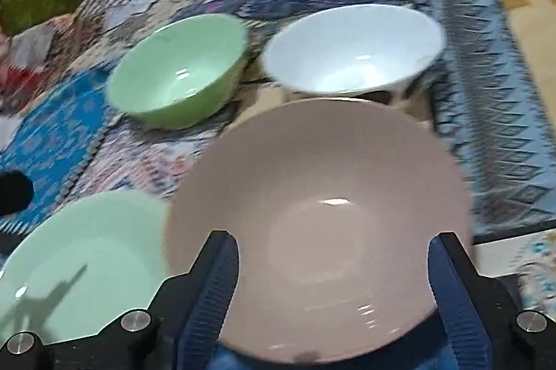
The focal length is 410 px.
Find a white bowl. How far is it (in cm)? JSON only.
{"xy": [350, 50], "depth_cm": 37.7}
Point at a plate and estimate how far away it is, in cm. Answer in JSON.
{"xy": [92, 264], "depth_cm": 25.5}
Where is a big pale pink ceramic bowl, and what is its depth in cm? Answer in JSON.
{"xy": [332, 194], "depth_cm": 26.4}
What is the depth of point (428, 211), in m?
0.21
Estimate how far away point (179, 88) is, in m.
0.41
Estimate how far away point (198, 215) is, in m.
0.23
